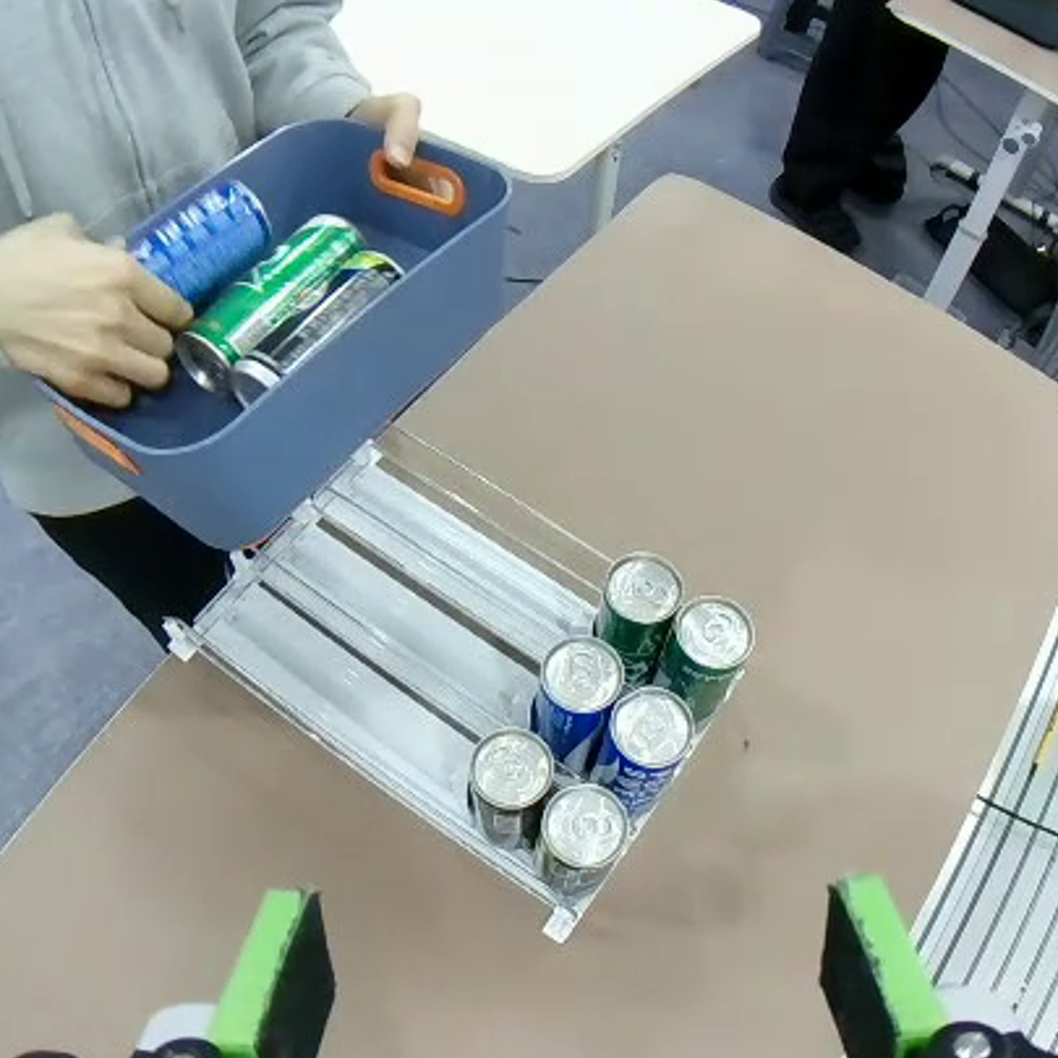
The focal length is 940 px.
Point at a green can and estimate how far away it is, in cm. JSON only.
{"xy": [288, 286], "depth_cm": 53.5}
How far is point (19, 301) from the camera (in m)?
0.435
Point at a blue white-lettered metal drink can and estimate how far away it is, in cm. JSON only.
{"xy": [646, 737], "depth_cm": 56.3}
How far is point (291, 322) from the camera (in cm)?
53.3
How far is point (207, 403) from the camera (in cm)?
55.3
